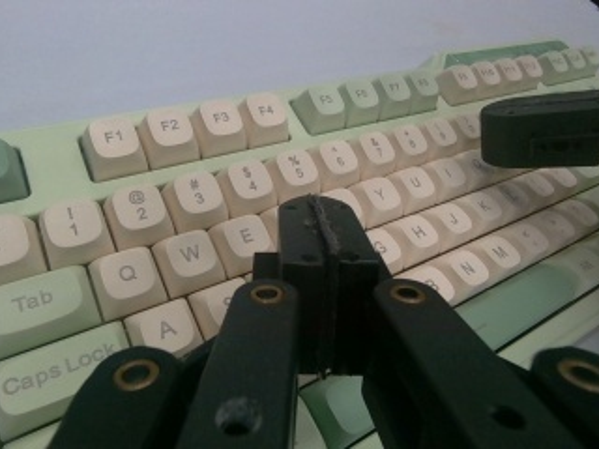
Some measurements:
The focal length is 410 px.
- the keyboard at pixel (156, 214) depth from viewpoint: 12.0 cm
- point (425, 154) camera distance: 17.6 cm
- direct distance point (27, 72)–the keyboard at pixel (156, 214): 12.8 cm
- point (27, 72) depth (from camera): 18.3 cm
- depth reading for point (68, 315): 9.9 cm
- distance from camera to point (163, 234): 12.2 cm
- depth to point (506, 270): 15.6 cm
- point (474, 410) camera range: 5.0 cm
